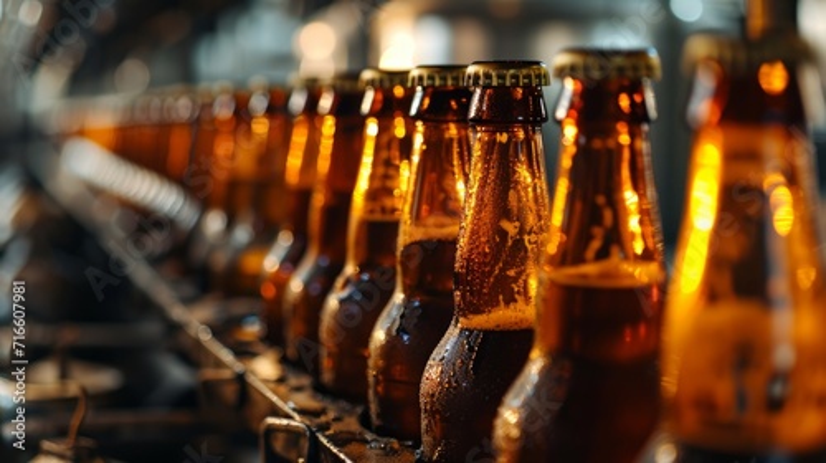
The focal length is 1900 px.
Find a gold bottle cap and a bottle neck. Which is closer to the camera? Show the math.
Gold bottle cap: pixel (744, 52), depth ~ 44.3 cm
Bottle neck: pixel (602, 230), depth ~ 50.7 cm
Compare the depths: 44.3 < 50.7
Closer to the camera: gold bottle cap
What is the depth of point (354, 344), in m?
0.705
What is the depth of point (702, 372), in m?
0.451
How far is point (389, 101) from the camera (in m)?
0.693
